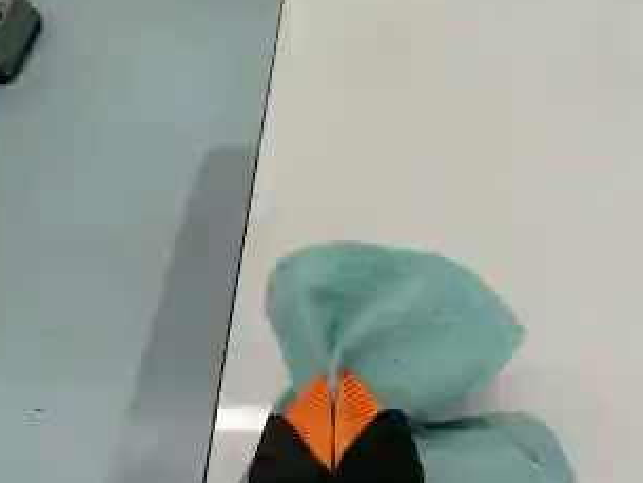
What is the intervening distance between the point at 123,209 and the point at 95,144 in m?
0.334

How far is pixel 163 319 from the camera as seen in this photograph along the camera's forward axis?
4.284 feet

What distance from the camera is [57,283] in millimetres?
1466

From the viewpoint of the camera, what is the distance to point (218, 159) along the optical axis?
5.120 feet

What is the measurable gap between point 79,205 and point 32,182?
25.1 cm

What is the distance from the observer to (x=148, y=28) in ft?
6.650

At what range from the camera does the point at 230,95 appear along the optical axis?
1.698m

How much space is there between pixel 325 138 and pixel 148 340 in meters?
1.007

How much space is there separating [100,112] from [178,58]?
33.3 cm

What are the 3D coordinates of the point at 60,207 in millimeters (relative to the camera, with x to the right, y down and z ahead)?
(-829, -100, 1634)

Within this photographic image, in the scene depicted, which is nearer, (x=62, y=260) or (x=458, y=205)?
(x=458, y=205)

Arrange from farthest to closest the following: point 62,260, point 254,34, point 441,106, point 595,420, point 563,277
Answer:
point 254,34 > point 62,260 > point 441,106 > point 563,277 > point 595,420

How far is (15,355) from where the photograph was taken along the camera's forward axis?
1.369 m

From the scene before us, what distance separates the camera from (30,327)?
1404 mm

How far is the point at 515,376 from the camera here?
0.303m

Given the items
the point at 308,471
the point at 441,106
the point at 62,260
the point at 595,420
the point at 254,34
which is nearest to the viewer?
the point at 308,471

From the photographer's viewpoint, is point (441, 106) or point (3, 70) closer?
point (441, 106)

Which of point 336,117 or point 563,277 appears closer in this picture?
point 563,277

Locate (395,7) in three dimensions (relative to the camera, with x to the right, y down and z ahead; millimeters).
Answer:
(73, -228, 532)

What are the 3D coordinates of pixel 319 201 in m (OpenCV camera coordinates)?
(-0.002, -0.031, 0.417)

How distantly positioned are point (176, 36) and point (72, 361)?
1238mm

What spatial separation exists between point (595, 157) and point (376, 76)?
203mm

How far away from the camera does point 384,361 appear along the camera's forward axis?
19.7cm
